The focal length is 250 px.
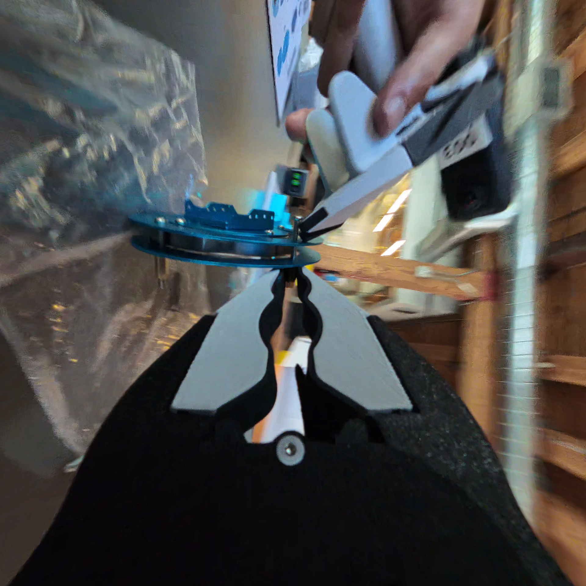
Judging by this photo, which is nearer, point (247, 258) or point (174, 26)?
point (247, 258)

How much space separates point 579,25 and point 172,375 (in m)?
4.863

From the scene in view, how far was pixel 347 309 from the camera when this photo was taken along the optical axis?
0.098 m

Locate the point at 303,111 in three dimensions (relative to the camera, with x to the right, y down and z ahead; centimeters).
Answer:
(0.6, -10.6, 14.4)

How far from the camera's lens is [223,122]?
0.829 feet

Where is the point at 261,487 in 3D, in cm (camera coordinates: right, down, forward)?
(-0.6, 3.6, 4.6)

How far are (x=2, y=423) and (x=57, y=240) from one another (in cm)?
8.1

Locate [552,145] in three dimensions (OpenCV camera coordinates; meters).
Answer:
(2.837, -1.609, 2.687)

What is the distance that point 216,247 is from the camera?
12.1 centimetres

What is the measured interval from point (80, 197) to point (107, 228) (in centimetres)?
2.1

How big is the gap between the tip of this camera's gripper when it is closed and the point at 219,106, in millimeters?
199

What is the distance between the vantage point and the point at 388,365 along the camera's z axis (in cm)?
7.5

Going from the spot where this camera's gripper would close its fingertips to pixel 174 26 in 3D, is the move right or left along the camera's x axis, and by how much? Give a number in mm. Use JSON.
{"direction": "left", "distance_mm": 76}

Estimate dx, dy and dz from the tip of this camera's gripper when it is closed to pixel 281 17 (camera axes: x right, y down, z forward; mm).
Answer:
(-16, -390, 209)

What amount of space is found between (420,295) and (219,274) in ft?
15.253

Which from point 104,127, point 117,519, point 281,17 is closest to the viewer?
point 117,519

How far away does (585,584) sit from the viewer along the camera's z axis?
1.994 meters

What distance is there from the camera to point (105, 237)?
0.137 metres

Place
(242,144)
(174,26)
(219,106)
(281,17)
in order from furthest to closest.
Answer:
(281,17) > (242,144) > (219,106) > (174,26)

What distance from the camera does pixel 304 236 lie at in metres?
0.135

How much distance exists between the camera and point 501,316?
2685 mm

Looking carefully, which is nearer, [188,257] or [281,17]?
[188,257]

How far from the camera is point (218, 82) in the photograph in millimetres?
227

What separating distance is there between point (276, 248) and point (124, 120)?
0.111m

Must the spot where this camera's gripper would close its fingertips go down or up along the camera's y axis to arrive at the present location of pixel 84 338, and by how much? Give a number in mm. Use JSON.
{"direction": "down", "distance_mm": 40}

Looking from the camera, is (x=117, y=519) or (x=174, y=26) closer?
(x=117, y=519)
